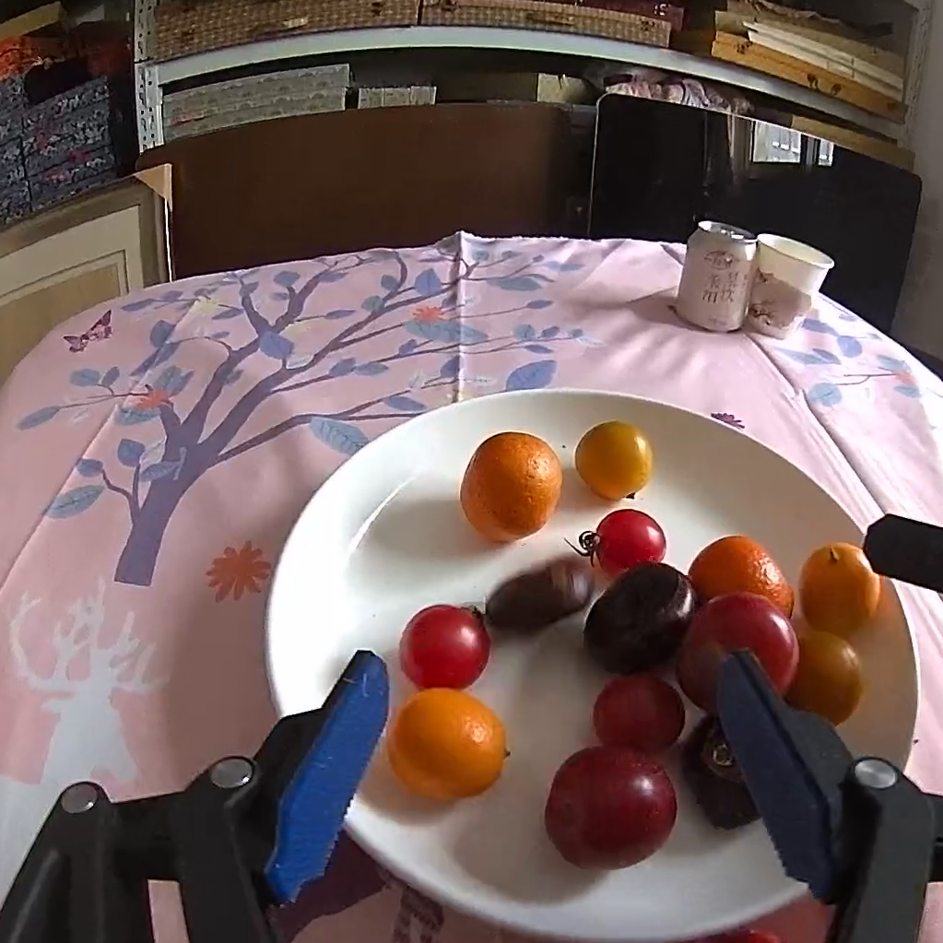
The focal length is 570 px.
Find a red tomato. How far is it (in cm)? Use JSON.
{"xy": [445, 641], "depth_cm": 18.8}
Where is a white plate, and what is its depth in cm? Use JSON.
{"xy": [383, 545], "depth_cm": 23.5}
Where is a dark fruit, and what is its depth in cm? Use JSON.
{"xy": [614, 803], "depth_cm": 14.3}
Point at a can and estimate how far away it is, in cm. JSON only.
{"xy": [716, 278], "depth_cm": 44.3}
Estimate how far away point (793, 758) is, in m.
0.078
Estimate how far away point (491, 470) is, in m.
0.228
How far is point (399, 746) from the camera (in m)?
0.155
